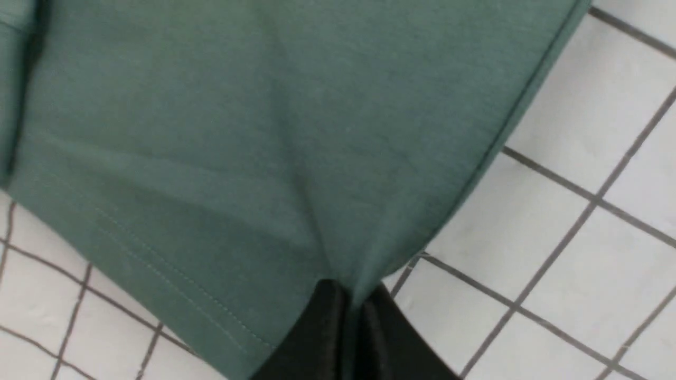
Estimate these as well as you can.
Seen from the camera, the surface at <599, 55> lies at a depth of 15.2 cm.
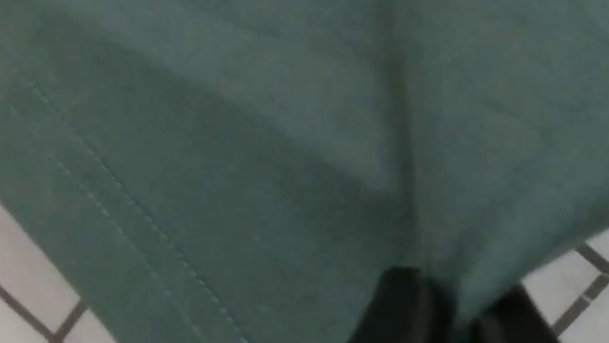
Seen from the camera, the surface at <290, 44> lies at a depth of 16.8 cm.
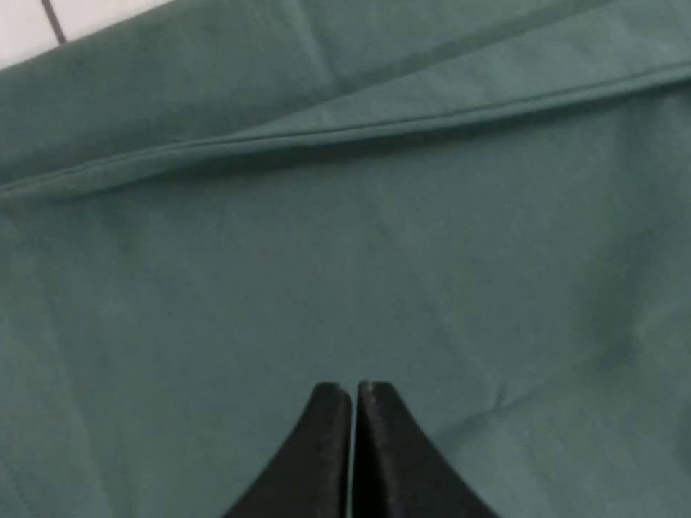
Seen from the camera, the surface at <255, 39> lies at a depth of 19.5 cm.
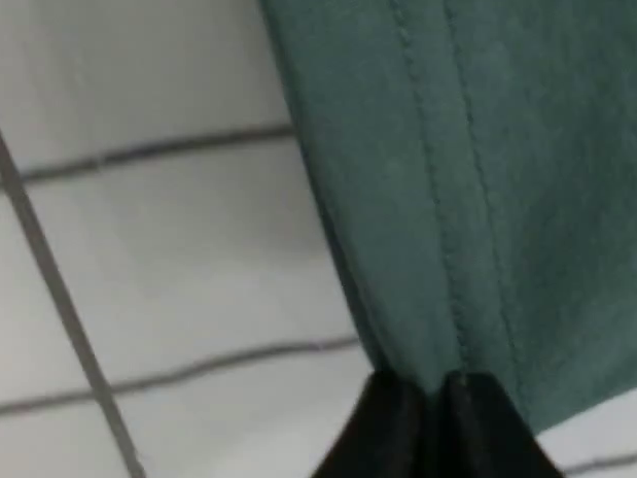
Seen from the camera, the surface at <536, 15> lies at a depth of 12.3 cm.
